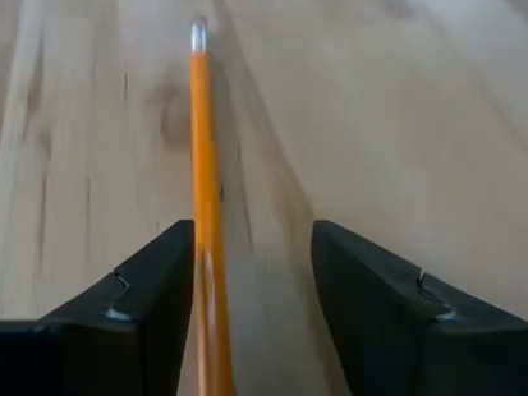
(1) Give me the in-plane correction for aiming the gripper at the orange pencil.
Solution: 13 mm left; 12 mm down.
